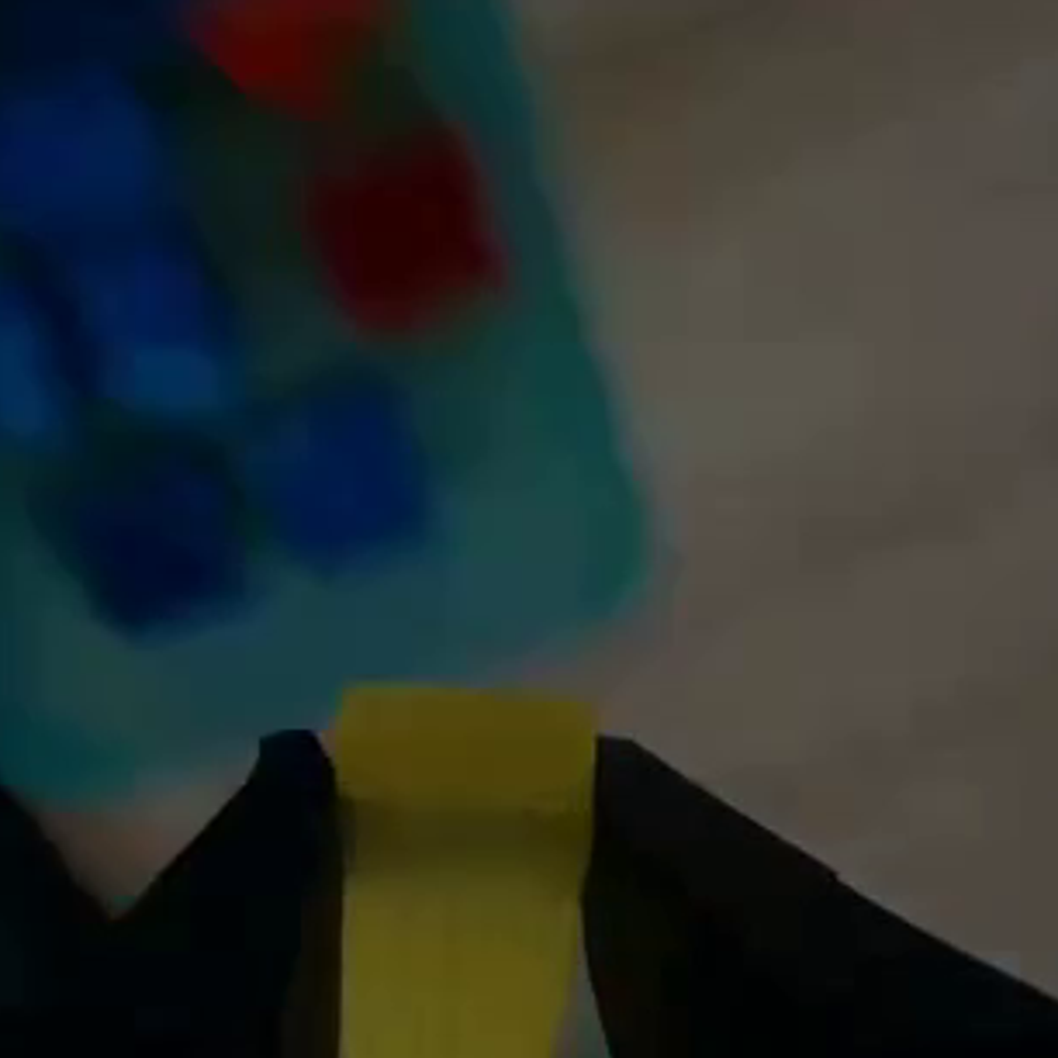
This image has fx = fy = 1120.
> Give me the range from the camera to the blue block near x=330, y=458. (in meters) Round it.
0.23 meters.
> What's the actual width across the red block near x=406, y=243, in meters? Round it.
0.03 meters.
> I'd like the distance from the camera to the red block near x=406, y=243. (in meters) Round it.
0.22 meters.
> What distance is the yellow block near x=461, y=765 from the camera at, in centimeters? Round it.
9 centimeters.
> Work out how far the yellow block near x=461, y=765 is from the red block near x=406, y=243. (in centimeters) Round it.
15 centimeters.
